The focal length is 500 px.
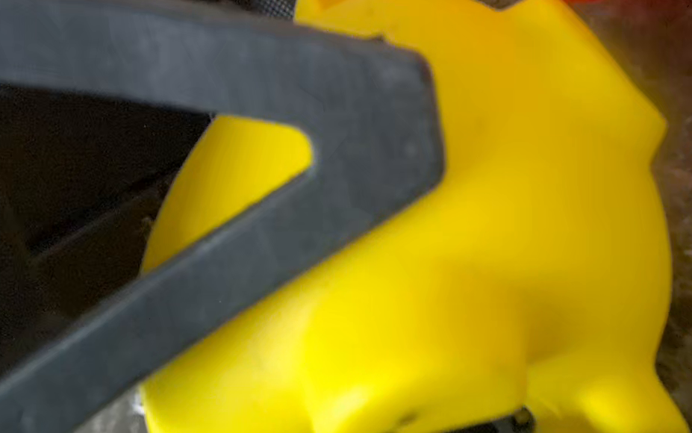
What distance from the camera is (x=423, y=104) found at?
0.185 ft

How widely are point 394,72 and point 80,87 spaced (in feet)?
0.108

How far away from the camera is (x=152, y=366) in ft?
0.218

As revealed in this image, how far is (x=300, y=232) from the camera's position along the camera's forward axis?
6.2cm

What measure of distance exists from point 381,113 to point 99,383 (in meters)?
0.045

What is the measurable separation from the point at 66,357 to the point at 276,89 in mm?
38

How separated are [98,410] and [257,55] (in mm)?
45

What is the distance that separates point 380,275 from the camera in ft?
0.229

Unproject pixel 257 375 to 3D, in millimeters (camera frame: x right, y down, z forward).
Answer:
(-12, 20, 74)

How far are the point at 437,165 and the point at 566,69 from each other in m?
0.038

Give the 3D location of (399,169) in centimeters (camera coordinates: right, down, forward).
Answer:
(0.7, -0.5, 5.9)

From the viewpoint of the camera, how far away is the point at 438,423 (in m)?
0.069

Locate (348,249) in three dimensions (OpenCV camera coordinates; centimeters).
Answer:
(0.1, 0.4, 7.1)

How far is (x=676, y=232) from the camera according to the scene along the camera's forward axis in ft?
0.389

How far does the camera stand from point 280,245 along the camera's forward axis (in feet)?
0.204

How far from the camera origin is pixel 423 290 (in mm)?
68

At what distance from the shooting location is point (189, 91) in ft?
0.184

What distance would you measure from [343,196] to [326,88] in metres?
0.012
